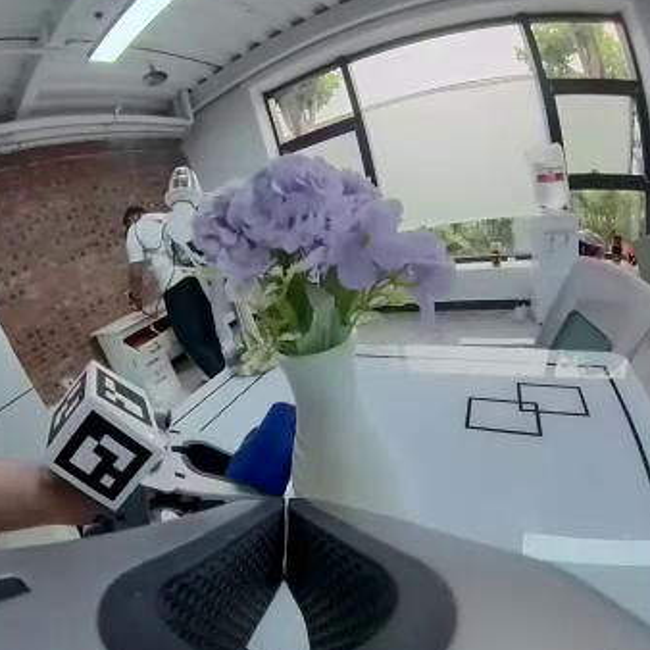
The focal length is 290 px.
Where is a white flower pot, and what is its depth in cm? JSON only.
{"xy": [341, 462], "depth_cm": 21.3}
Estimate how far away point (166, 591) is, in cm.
5.4
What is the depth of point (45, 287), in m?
2.115
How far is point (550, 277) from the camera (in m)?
1.732
